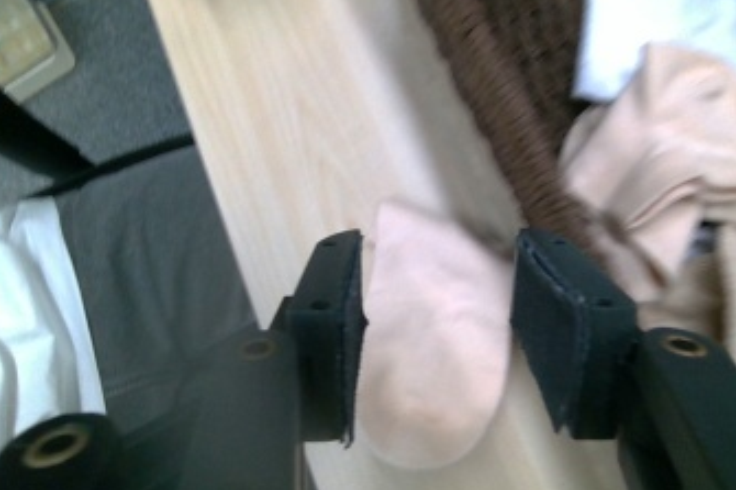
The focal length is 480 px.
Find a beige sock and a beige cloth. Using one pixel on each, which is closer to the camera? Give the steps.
Beige sock: pixel (440, 284), depth ≈ 25.9 cm
Beige cloth: pixel (658, 150), depth ≈ 21.0 cm
Comparison: 21.0 < 25.9
Closer: beige cloth
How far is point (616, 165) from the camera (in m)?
0.219
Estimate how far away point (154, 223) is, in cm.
37.8
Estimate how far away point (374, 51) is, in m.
0.292
